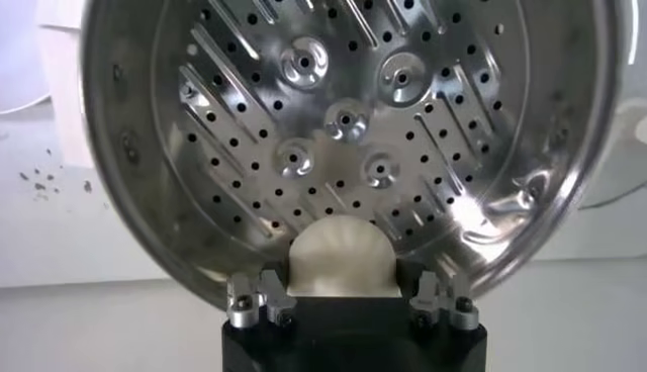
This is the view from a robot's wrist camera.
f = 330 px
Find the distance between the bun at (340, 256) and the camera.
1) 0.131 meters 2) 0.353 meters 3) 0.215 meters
3
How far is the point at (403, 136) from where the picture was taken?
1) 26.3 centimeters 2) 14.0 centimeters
1
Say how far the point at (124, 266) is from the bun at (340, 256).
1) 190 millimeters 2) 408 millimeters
2
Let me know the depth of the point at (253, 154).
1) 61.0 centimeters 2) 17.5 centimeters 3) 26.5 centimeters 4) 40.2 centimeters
3
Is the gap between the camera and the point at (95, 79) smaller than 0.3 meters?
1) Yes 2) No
1
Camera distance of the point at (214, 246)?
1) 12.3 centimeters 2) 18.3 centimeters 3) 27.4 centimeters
3
